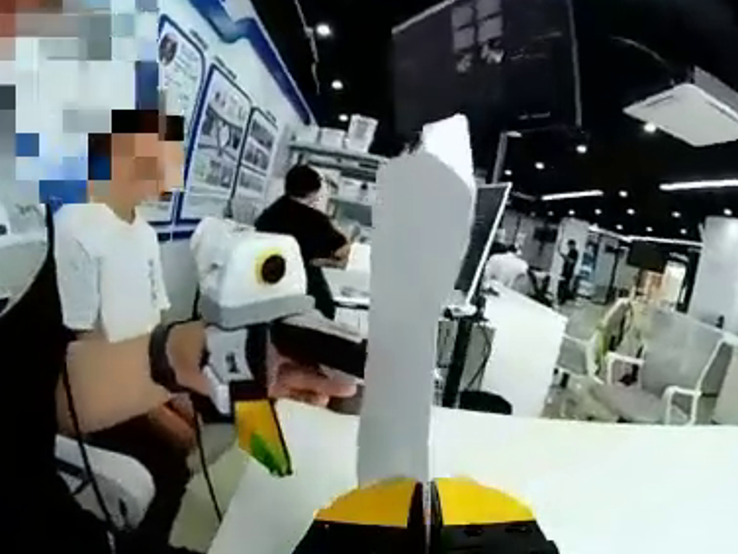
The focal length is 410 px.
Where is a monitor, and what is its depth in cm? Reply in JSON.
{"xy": [490, 200], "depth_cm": 78.4}
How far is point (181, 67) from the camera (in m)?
1.75
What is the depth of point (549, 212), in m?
5.32
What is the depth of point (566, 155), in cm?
511.5
